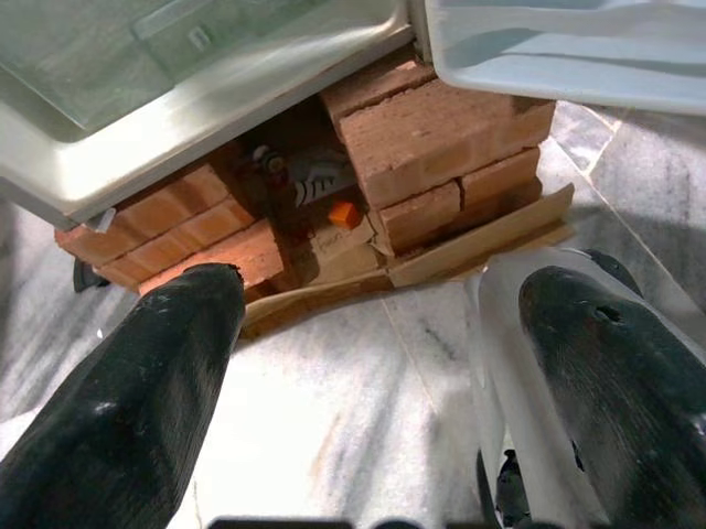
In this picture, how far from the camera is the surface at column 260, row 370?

60.3 cm

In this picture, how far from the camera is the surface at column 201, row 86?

48.8 cm

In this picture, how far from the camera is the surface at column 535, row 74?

33.6 cm

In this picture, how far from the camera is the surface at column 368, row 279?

56.7 cm

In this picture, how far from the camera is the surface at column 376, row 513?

50.2 cm

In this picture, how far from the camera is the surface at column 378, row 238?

61.9 cm

